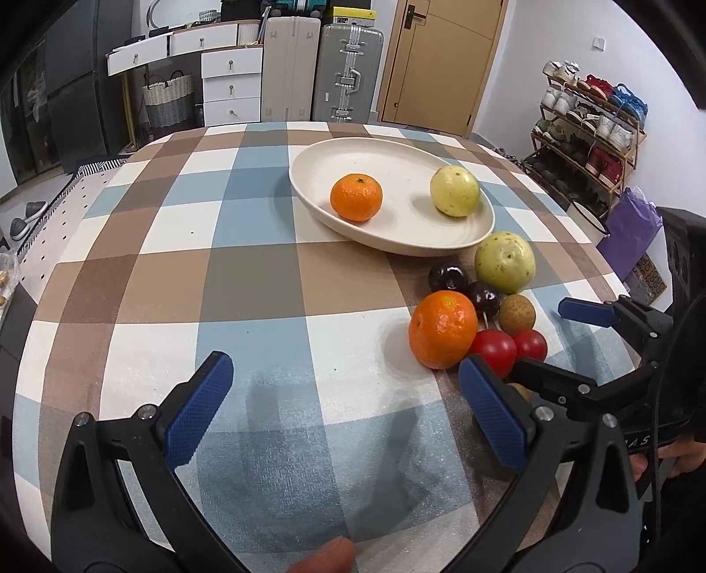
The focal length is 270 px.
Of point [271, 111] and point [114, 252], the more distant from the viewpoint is point [271, 111].
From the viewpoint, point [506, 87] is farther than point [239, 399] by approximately 1.5m.
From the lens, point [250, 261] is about 0.2m away.
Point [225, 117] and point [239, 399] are 1.7m apart.
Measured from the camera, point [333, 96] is 1.3m away.
